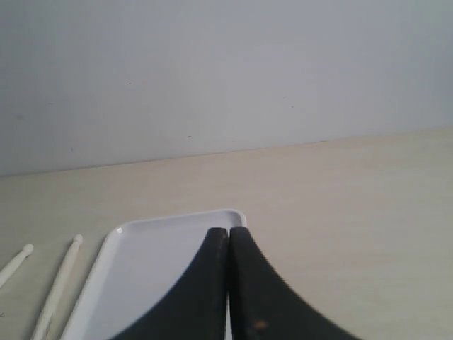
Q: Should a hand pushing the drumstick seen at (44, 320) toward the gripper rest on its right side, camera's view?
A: no
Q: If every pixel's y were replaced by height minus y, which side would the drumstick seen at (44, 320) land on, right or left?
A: left
